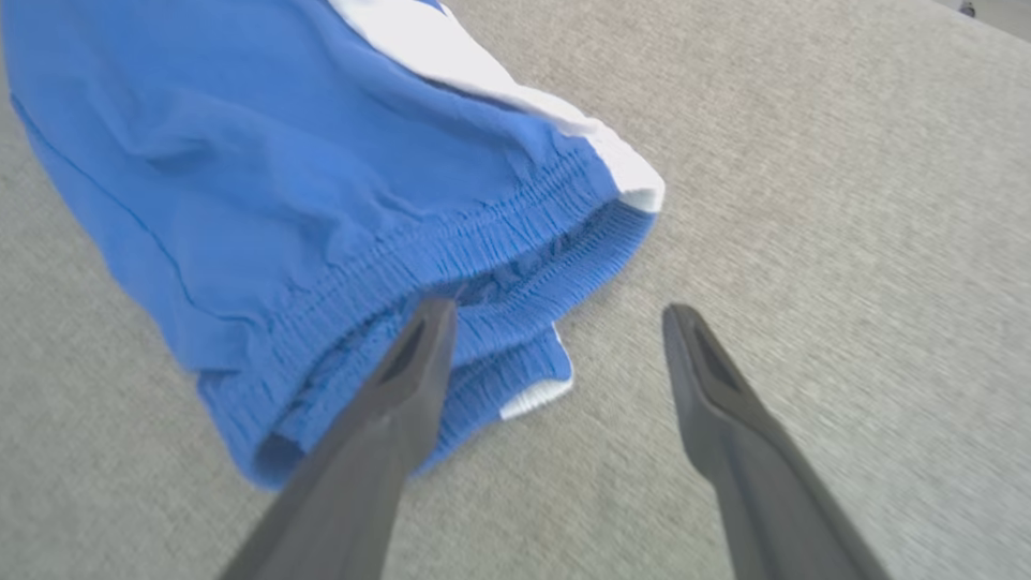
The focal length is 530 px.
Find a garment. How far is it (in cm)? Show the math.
Position in the image: (282, 129)
Edge pixels: (113, 275), (473, 39)
Size in pixels = √((473 - 113)² + (275 - 39)²) = 430 px
Physical size ≈ 13.7 cm
Distance from the camera = focal length × physical size / size in pixels = 530 × 13.7 / 430 = 16.9 cm
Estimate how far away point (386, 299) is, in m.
0.13
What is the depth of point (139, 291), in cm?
15.2
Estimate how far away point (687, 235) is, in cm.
17.9
